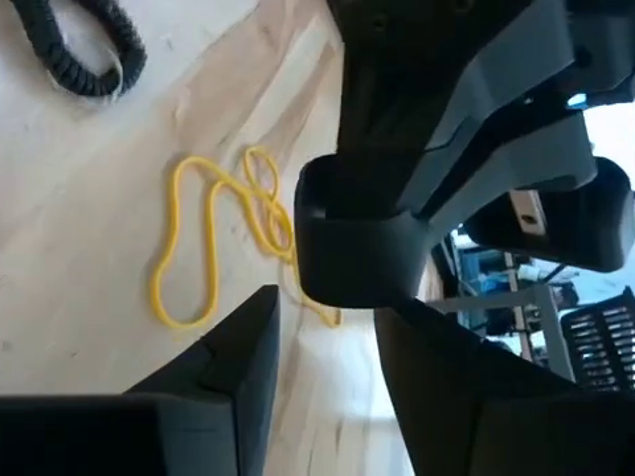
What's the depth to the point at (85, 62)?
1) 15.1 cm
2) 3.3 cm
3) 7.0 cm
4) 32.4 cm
1) 15.1 cm
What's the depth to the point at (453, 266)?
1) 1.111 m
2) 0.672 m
2) 0.672 m
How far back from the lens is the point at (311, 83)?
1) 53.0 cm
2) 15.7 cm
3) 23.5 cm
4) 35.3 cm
4) 35.3 cm
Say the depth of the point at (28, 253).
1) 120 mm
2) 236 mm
1) 120 mm
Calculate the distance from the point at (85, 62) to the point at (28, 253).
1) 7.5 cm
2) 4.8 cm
1) 7.5 cm
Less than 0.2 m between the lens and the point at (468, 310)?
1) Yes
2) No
2) No
